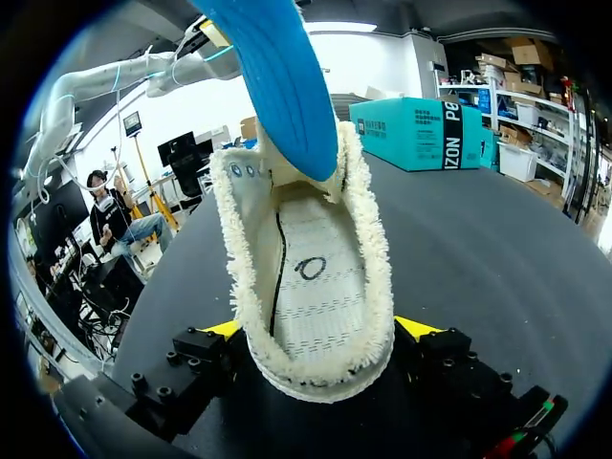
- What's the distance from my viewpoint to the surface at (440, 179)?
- 11.8 in
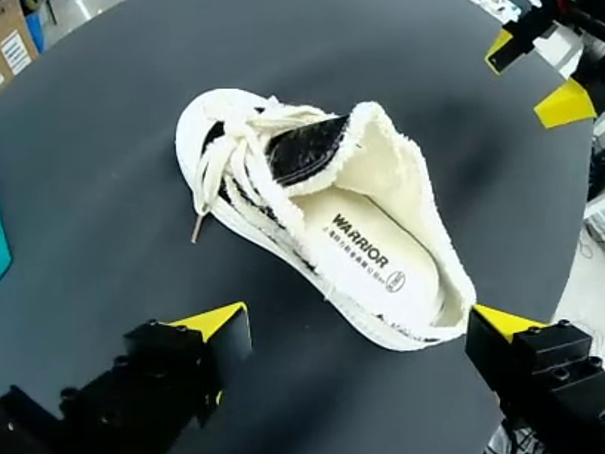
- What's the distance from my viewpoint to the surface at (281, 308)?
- 8.7 in
